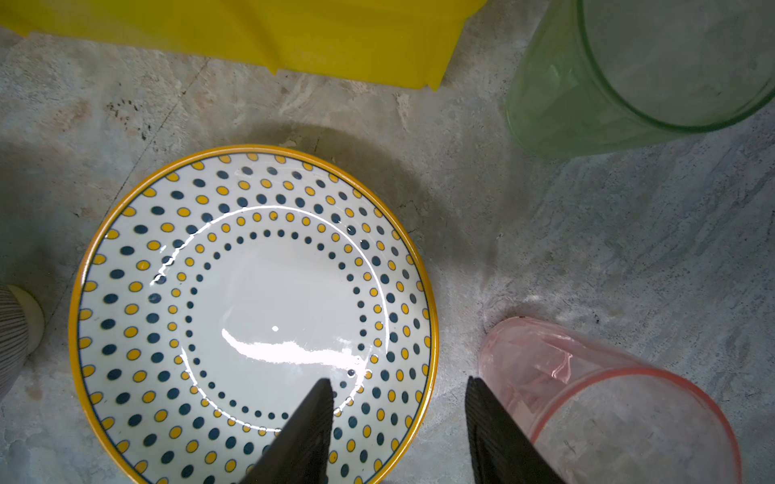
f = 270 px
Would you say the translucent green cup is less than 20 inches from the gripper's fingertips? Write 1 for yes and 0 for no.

1

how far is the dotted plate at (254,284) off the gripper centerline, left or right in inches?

3.7 inches left

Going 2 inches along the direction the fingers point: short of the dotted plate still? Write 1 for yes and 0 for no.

1

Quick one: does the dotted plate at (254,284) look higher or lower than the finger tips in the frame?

higher

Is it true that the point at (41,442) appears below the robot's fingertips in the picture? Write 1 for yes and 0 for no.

1

